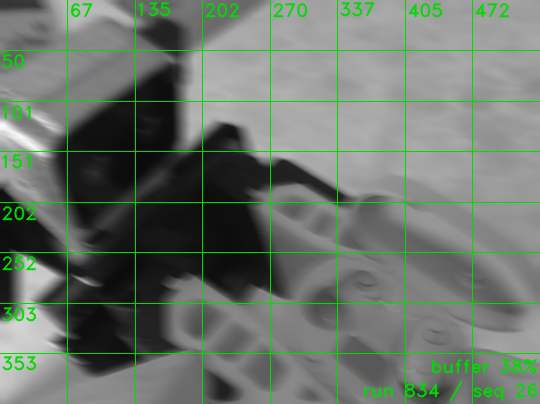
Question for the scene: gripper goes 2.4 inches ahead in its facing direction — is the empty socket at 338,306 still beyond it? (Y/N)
N
